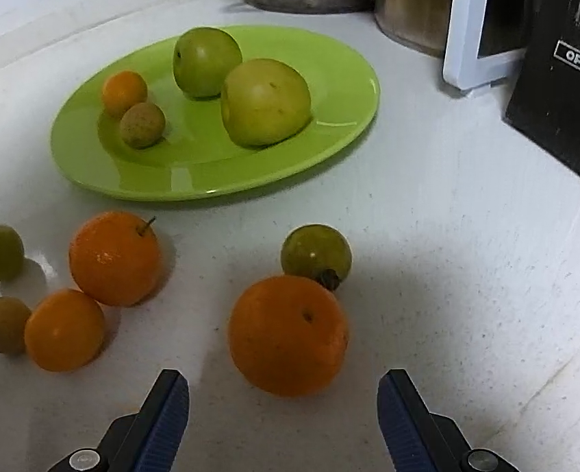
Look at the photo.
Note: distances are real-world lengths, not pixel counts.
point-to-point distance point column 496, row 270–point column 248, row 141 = 14.3 centimetres
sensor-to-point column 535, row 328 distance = 16.0 centimetres
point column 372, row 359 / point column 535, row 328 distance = 7.7 centimetres
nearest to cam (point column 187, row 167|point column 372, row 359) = point column 372, row 359
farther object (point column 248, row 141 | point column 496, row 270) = point column 248, row 141
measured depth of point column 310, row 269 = 16.5 centimetres
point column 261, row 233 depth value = 20.3 centimetres
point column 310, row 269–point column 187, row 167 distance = 10.0 centimetres
